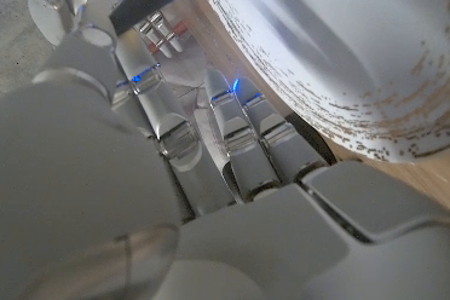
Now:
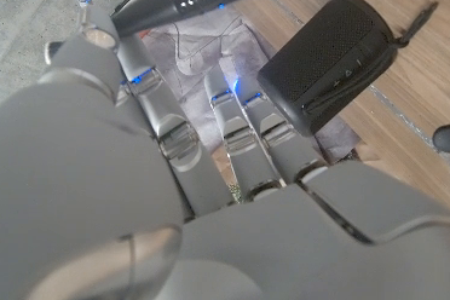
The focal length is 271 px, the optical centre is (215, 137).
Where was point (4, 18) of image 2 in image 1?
out of view
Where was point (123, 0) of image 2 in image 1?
hidden
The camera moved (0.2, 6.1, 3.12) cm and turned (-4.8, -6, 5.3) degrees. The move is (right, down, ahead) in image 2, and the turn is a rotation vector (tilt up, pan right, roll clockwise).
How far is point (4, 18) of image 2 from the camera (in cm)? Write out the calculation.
Same point in image 1: out of view, so can't triangulate
Depth by eye ≈ 76.9 cm
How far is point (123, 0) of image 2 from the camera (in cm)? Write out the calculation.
Same point in image 1: hidden, so can't triangulate
Depth by eye ≈ 94.0 cm
